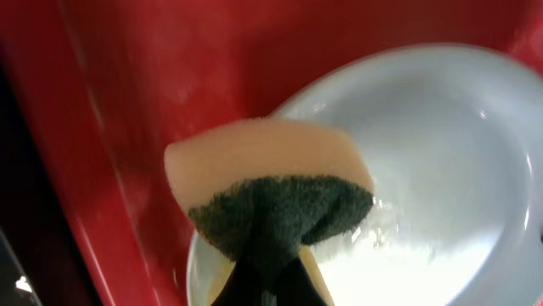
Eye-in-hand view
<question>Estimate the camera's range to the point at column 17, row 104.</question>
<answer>Approximately 8.2cm.</answer>
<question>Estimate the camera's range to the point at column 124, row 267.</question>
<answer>Approximately 11.4cm.</answer>
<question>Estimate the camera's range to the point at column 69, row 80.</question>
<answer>Approximately 9.2cm.</answer>
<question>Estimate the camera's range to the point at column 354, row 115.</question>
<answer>Approximately 11.3cm.</answer>
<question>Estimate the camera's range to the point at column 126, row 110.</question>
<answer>Approximately 10.3cm.</answer>
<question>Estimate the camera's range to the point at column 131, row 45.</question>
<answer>Approximately 9.7cm.</answer>
